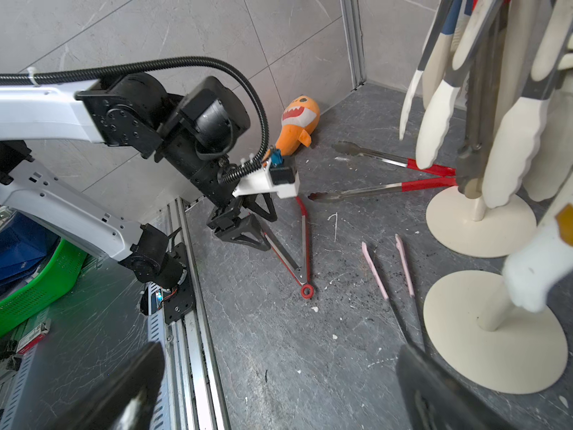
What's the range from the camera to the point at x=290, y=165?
About 316 millimetres.

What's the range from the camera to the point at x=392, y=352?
About 333 millimetres.

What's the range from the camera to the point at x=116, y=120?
About 262 millimetres.

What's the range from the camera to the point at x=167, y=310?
About 518 millimetres.

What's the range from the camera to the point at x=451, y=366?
About 302 millimetres.

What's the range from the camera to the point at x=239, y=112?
About 296 millimetres.

